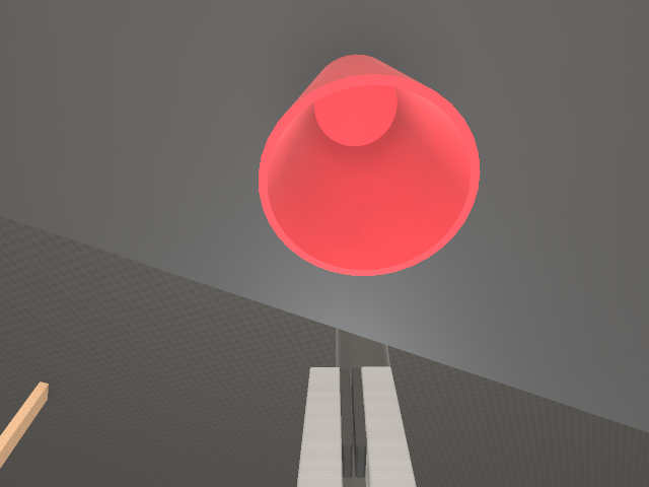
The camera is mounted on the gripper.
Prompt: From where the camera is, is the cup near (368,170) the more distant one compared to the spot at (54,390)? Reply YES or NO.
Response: NO

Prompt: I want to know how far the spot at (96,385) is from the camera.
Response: 189.2 centimeters

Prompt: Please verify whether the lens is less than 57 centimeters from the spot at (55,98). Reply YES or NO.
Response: YES

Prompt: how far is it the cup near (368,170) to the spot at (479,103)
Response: 7.8 centimeters

